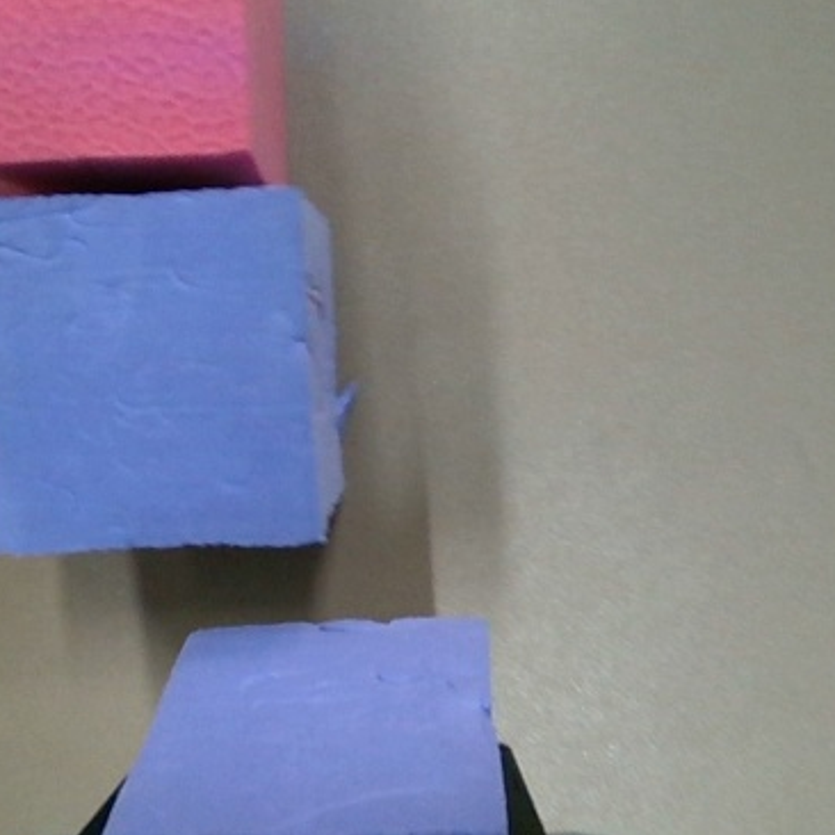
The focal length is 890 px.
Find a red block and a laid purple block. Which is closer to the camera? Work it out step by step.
Red block: at (78, 46), depth ≈ 13.8 cm
Laid purple block: at (306, 833), depth ≈ 11.2 cm
Compare the depths: 11.2 < 13.8
Answer: laid purple block
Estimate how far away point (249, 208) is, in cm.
14.2
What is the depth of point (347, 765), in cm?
12.4
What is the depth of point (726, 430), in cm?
20.8
